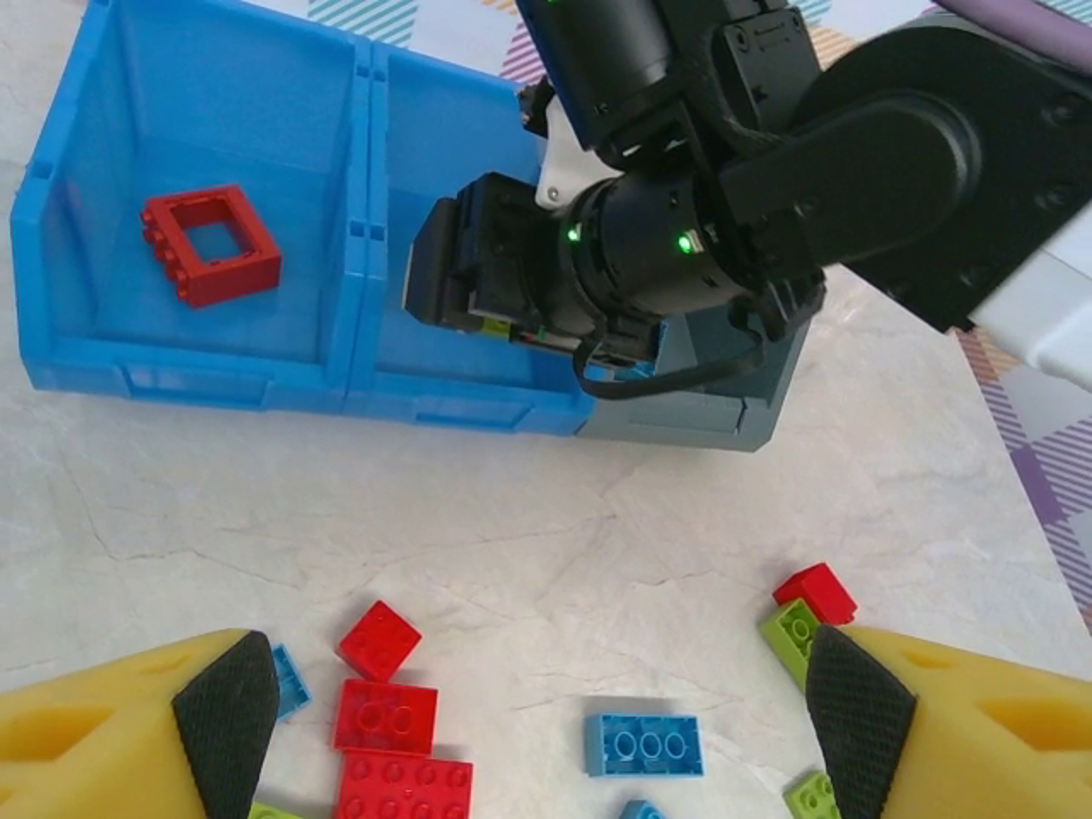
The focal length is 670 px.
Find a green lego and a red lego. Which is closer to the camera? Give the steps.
Green lego: pixel (790, 630), depth ≈ 44.8 cm
Red lego: pixel (202, 282), depth ≈ 40.1 cm
Compare the depths: 40.1 < 44.8
Closer: red lego
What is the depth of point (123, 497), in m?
0.351
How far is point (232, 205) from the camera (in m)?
0.429
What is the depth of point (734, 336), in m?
0.532
